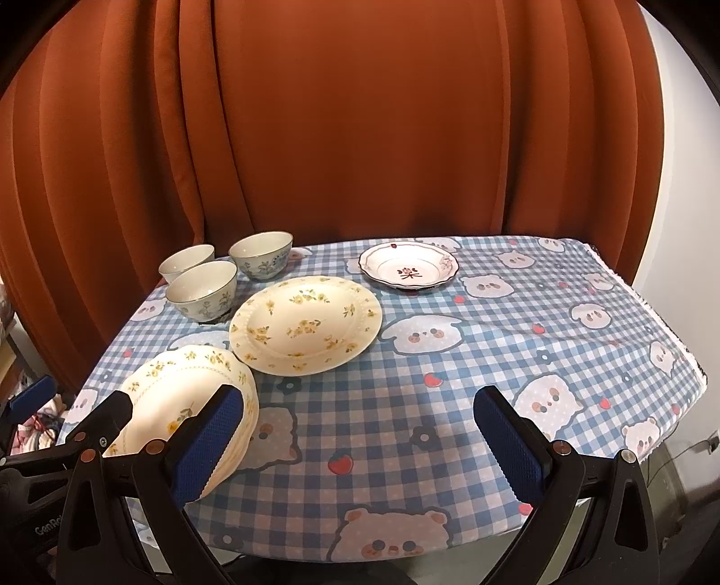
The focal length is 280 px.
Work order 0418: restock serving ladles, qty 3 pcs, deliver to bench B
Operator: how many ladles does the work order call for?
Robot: 3 pcs
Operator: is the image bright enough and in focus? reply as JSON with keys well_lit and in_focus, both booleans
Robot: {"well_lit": true, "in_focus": true}
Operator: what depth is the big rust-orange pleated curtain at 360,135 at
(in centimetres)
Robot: 48.3 cm
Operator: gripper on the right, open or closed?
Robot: Open
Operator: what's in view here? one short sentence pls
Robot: Bowls and plates on a table with a blue checked cloth, a rust-orange curtain behind, and black gripper parts in the foreground.
